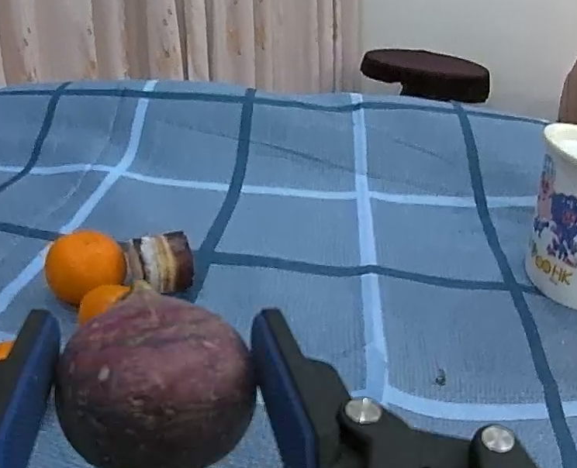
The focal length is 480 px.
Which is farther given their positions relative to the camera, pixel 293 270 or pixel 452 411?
pixel 293 270

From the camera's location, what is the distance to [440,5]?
7.405ft

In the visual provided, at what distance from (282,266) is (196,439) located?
0.208 meters

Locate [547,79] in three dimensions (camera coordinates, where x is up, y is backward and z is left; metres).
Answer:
(0.742, -2.140, -1.422)

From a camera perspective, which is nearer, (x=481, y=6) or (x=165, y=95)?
(x=165, y=95)

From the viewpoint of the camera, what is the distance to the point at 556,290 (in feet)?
0.920

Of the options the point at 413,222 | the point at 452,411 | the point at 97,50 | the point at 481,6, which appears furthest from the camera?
the point at 481,6

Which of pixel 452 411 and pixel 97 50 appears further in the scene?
pixel 97 50

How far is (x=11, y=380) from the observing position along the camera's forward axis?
7.5 centimetres

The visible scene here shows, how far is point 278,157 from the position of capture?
1.364ft

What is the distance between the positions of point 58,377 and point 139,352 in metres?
0.024

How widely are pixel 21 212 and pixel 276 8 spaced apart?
188.4cm

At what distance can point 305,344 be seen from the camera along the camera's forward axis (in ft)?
0.785

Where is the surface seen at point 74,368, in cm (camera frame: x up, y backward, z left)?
(-3.1, -9.4, 4.5)

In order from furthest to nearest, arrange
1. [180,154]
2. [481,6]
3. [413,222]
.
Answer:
[481,6]
[180,154]
[413,222]

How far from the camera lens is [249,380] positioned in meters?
0.106

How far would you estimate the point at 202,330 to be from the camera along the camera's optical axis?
0.103m

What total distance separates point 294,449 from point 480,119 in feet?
1.360

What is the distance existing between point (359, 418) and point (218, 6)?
1.759 meters

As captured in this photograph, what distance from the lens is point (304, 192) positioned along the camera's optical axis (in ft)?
1.272

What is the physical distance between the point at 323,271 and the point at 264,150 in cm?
16.2

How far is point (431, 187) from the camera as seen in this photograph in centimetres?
39.2

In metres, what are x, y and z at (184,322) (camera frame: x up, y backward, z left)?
(-0.020, -0.103, 0.023)
